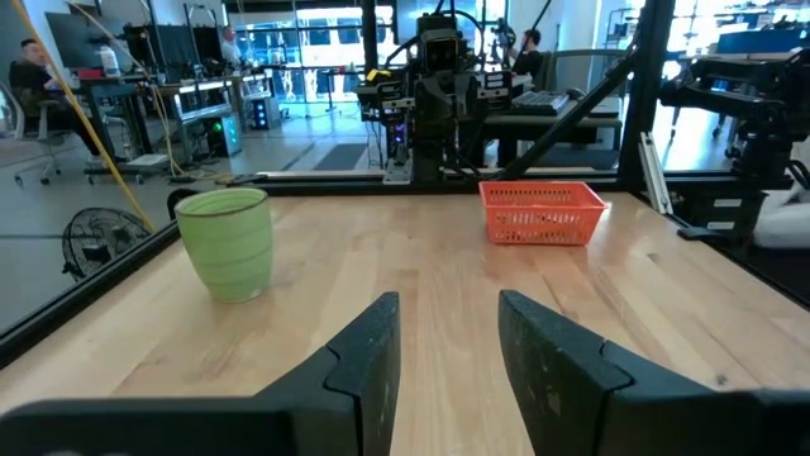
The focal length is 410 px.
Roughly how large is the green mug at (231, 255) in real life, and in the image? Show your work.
Real size ~ 12.3 cm
Edges: (218, 190), (240, 300)
Apparent size = sqrt((240 - 218)**2 + (300 - 190)**2) = 112 px
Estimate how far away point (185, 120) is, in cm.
405.4
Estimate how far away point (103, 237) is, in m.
1.549
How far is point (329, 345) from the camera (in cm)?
7.5
